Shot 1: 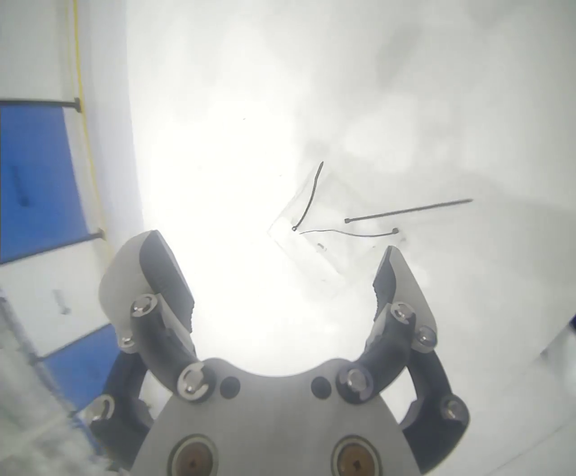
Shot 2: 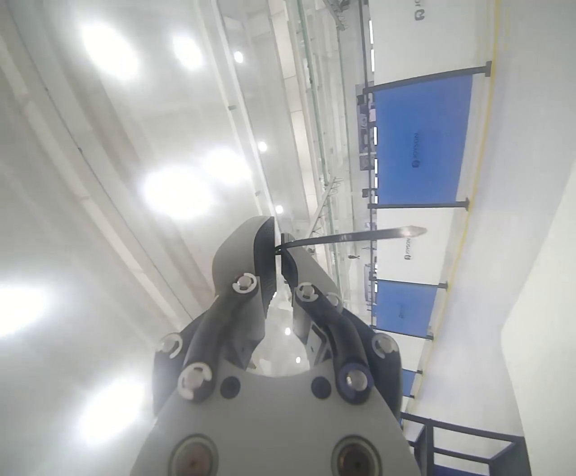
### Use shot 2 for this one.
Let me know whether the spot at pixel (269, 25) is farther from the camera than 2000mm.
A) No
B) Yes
B) Yes

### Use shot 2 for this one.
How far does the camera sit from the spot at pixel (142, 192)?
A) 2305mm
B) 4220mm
B) 4220mm

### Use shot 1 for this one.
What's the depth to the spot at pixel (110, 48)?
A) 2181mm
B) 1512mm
B) 1512mm

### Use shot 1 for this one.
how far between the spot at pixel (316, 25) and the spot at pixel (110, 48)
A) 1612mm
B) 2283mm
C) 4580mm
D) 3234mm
B) 2283mm

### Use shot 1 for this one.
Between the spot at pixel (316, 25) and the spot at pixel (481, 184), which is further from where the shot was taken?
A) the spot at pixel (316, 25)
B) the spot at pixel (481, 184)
A) the spot at pixel (316, 25)

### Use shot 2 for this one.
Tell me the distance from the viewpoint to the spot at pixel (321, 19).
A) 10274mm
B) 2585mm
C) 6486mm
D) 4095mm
D) 4095mm

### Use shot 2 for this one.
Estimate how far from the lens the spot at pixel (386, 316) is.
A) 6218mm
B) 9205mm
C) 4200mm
C) 4200mm

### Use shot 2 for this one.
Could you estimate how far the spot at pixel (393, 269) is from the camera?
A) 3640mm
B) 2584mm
A) 3640mm

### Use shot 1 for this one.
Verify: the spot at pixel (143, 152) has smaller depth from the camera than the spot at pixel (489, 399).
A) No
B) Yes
A) No

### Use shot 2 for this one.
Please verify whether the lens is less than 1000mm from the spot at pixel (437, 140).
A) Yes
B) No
B) No

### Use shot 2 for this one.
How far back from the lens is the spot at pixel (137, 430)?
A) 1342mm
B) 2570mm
B) 2570mm

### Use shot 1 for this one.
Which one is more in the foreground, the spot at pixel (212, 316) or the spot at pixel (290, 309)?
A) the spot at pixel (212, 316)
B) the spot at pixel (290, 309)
B) the spot at pixel (290, 309)

